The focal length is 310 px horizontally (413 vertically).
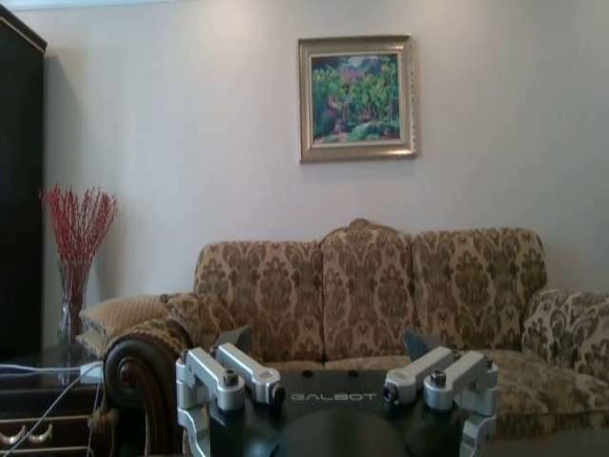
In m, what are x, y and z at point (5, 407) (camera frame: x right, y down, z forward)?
(-1.196, 0.512, 1.219)

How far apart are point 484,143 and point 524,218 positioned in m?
0.464

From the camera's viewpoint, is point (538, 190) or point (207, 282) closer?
point (207, 282)

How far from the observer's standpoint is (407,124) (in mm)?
2124

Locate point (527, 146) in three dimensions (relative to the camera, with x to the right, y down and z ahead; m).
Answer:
(1.512, -0.458, 2.110)

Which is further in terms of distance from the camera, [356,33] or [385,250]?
[356,33]

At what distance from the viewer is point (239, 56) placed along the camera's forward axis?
2.179m

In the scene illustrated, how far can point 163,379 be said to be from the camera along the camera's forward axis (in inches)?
45.38

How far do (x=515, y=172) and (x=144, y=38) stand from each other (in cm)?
269.6

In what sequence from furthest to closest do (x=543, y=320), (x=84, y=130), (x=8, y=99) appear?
(x=84, y=130) → (x=8, y=99) → (x=543, y=320)

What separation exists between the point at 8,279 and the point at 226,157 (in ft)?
4.648

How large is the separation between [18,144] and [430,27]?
9.167 feet

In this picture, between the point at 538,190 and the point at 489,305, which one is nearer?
the point at 489,305

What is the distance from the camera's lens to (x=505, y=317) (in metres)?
1.672

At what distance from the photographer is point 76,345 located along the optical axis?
5.911 feet

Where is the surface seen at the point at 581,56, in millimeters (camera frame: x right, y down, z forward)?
(1908, -931, 2143)

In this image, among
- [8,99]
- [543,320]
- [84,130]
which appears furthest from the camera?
[84,130]

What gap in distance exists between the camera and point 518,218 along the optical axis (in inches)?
81.80

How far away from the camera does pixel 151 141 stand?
215.2cm

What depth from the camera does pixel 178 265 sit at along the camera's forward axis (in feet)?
6.851

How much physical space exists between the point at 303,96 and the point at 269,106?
237 mm

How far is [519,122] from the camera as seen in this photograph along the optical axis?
212.3 centimetres

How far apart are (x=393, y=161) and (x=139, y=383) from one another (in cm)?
175.6
